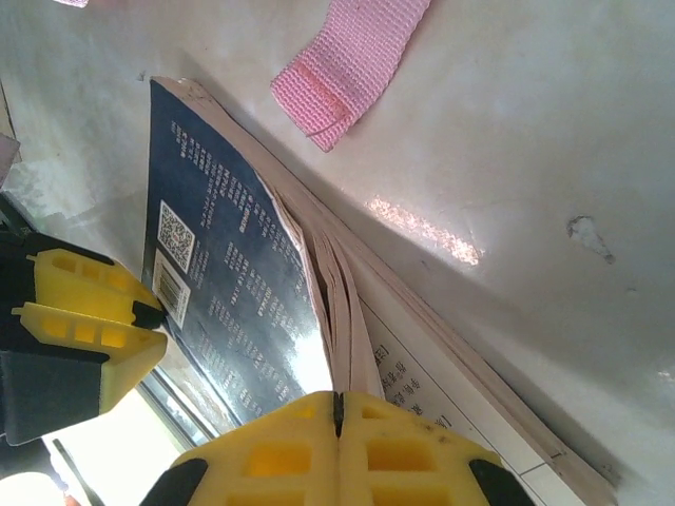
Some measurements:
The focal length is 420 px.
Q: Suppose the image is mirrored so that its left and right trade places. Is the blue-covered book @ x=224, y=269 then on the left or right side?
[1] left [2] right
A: 2
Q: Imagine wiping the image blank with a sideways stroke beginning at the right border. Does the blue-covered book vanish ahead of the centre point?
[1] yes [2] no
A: 2
